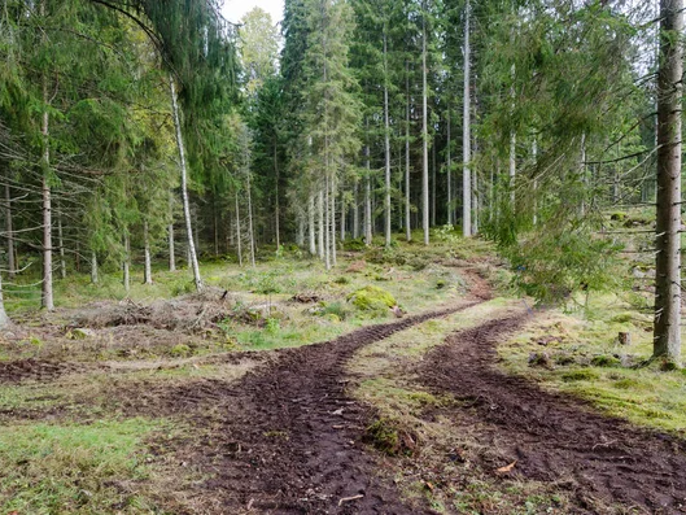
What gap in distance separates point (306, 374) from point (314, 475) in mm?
3096

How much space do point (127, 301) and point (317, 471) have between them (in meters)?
9.24

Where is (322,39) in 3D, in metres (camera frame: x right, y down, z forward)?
(-1.14, -11.81, 20.94)

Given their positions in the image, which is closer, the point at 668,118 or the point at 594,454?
the point at 594,454

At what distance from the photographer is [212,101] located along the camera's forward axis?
6.52 m

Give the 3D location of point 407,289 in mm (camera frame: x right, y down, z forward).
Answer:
(2611, 1312, 15686)

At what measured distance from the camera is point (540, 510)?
8.83 feet

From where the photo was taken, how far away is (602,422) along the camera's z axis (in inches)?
165

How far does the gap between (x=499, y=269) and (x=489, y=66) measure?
1449cm

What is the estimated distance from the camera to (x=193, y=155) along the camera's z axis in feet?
24.5

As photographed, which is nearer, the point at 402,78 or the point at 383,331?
the point at 383,331

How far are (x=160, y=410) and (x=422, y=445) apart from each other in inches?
115

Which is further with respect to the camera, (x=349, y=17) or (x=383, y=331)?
(x=349, y=17)

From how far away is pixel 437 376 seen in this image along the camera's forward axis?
611 centimetres

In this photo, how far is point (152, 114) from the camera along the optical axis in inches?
530

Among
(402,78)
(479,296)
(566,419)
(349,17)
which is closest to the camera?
(566,419)

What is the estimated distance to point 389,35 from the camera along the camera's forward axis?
25.4 m

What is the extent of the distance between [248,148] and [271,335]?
19.5 meters

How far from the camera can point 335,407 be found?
467 cm

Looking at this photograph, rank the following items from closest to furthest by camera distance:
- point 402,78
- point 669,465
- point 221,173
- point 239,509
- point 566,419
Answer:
point 239,509 < point 669,465 < point 566,419 < point 221,173 < point 402,78

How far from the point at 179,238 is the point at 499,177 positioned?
101 feet

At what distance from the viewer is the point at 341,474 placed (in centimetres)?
314

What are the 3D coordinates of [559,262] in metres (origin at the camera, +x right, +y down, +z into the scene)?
(3.02, 0.07, 5.45)
